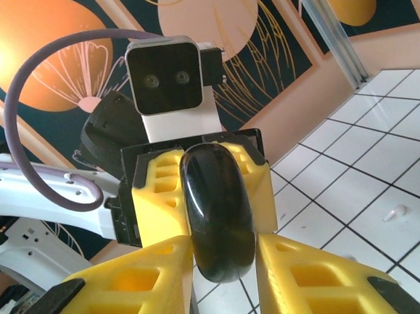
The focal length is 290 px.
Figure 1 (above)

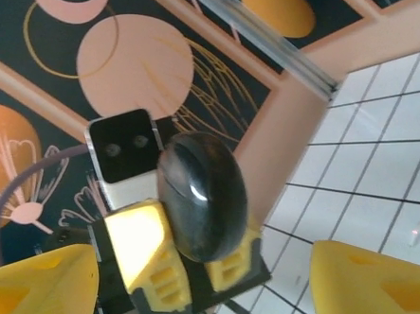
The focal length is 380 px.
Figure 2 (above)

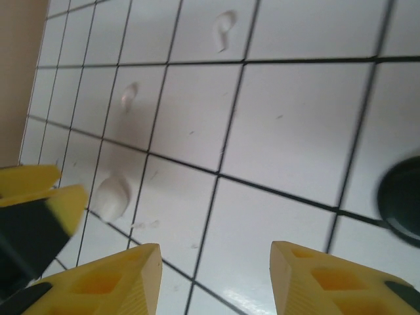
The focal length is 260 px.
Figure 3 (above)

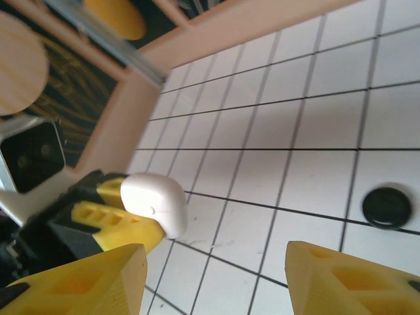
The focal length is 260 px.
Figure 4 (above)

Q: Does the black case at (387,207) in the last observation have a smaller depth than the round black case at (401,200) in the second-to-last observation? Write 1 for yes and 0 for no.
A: 0
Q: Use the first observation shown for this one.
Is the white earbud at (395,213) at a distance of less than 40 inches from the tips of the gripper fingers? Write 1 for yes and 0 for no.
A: 1
